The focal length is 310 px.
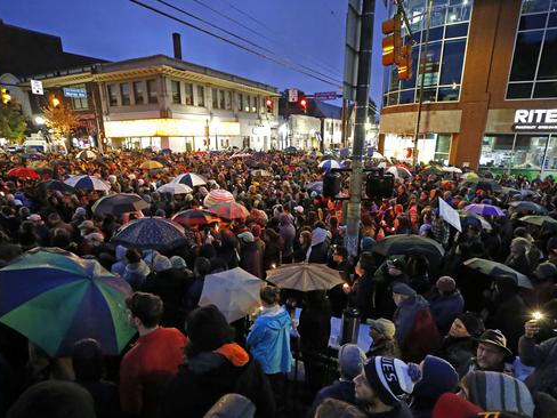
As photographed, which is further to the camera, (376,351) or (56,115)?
(56,115)

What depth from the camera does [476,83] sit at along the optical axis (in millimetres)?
21643

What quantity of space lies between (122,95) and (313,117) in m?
40.2

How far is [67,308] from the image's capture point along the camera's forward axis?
285cm

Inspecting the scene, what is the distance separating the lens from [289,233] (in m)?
7.63

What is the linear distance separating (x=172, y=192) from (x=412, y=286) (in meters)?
7.26

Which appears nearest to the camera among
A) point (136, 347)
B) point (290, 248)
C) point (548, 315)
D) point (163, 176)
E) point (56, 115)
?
point (136, 347)

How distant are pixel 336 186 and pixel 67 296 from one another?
4260 millimetres

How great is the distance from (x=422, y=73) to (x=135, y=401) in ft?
77.0

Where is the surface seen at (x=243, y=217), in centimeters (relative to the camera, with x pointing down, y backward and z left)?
(22, -797, 90)

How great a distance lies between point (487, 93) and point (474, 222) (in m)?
19.3

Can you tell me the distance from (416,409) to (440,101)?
25299 millimetres

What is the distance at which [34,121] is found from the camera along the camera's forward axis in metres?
43.2

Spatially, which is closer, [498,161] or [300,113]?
[498,161]

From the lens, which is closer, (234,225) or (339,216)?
(234,225)

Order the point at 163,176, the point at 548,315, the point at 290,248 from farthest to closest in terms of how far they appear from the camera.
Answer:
1. the point at 163,176
2. the point at 290,248
3. the point at 548,315

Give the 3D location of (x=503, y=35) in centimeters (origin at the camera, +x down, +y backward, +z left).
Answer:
(-1109, -2038, -1442)

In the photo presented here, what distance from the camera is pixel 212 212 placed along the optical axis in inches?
297

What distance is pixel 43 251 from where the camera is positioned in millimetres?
3817

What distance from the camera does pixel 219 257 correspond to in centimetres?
570

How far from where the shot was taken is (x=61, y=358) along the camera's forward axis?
8.94 ft

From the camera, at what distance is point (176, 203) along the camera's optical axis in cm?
977

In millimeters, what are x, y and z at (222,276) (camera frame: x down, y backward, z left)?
(869, -3988, 728)
